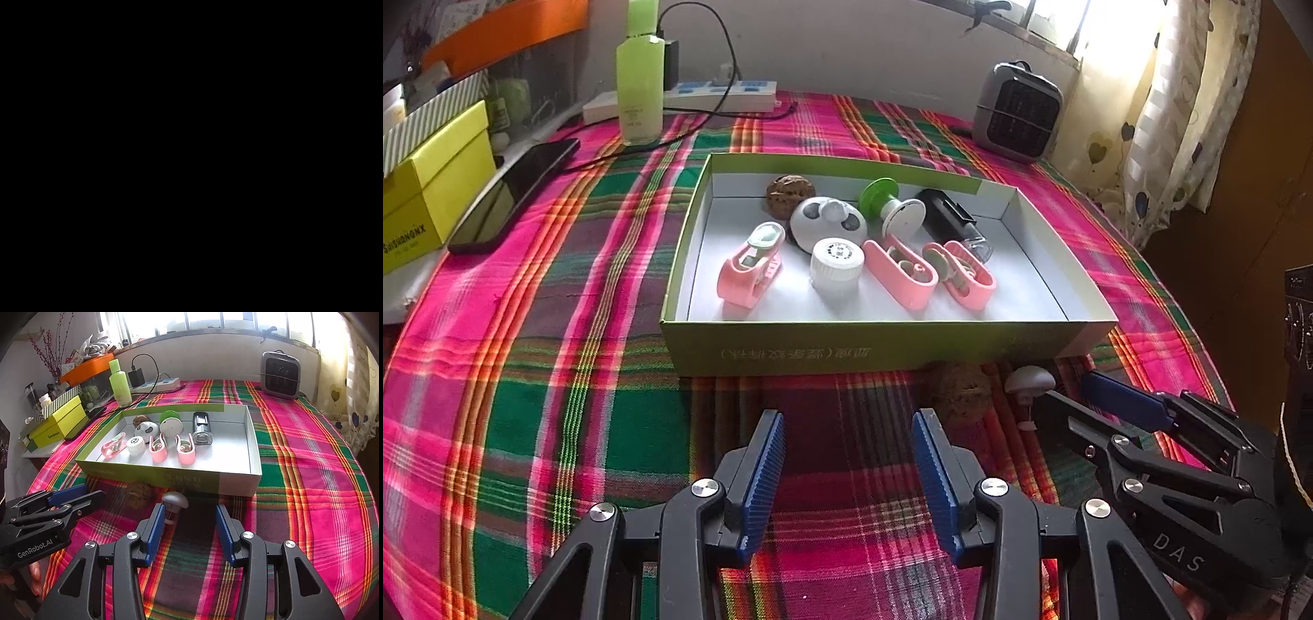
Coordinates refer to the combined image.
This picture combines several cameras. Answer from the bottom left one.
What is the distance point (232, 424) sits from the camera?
0.743 feet

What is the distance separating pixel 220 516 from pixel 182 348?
25.09 inches

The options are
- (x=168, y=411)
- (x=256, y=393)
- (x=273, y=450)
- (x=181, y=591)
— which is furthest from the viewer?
(x=256, y=393)

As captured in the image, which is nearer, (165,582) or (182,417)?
(165,582)

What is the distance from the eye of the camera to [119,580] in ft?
0.146

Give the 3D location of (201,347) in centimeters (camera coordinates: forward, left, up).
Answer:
(42.8, -5.3, 49.2)

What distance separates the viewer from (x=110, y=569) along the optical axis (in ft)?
0.341

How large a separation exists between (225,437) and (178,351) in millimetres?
519

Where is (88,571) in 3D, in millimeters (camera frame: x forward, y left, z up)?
(44, 47, -47)

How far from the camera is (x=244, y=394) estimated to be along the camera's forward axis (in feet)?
1.080

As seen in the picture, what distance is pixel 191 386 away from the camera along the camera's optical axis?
0.410 metres

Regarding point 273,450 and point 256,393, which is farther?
point 256,393

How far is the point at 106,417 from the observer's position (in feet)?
1.152

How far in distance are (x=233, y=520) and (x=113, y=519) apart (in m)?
0.127

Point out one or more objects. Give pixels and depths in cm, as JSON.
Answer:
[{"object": "white mushroom-shaped knob", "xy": [175, 499], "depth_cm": 12.6}]

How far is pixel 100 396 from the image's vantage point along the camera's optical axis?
50.1 cm

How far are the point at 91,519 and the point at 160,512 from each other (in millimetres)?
109

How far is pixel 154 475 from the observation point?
14.4cm
